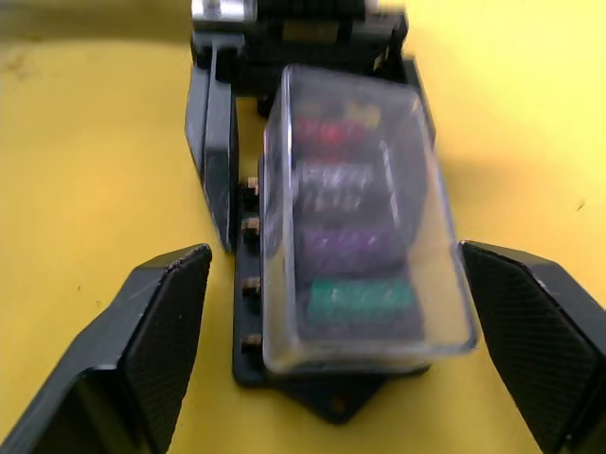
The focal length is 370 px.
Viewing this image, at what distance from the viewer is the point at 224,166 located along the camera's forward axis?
0.112m

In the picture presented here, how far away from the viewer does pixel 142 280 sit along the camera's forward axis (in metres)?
0.072

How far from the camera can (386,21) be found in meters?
0.129

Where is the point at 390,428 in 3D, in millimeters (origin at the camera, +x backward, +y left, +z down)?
(-90, -21, 50)

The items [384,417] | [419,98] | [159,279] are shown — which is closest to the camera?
[159,279]

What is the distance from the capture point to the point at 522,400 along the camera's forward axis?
7.5 centimetres

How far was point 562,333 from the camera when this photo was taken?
0.063m

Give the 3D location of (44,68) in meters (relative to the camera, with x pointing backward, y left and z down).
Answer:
(-0.172, 0.122, -0.073)

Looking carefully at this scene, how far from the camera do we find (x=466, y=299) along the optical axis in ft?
0.288

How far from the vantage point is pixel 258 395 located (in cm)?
9.3

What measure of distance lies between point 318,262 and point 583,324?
51 millimetres

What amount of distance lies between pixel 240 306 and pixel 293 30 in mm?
93

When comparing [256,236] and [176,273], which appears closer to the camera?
[176,273]

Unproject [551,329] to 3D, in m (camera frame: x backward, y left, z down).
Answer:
(-0.066, -0.044, 0.019)

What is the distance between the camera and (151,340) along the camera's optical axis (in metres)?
0.063

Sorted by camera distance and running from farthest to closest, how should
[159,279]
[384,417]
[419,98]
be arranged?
[419,98] → [384,417] → [159,279]

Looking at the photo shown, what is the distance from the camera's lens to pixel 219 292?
0.359ft

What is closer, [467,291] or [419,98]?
[467,291]

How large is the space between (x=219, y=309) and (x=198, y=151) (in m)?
0.048

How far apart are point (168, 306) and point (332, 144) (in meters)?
0.060

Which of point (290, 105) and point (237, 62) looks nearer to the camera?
point (290, 105)

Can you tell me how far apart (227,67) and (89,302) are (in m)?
0.086
